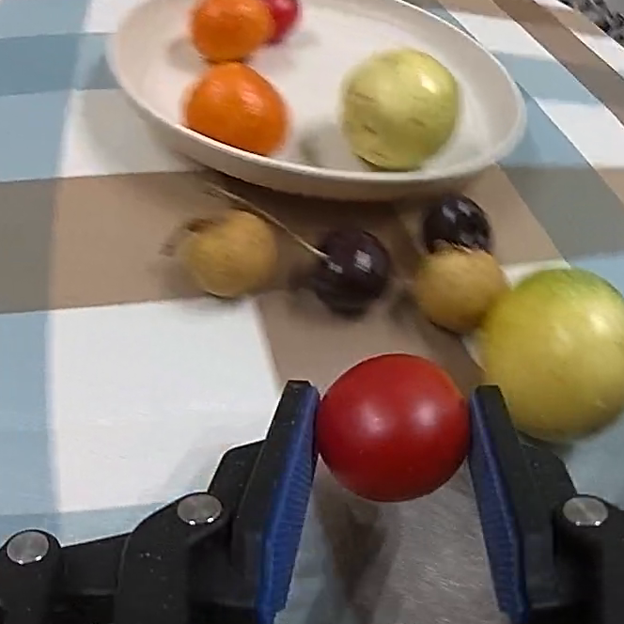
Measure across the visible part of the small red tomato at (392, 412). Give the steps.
True span ≈ 3.1 cm
Edge pixels: (392, 353), (392, 503)
Span in the image = 503 - 353 = 150 px
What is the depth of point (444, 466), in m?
0.109
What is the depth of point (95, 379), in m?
0.152
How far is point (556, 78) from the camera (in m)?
0.403
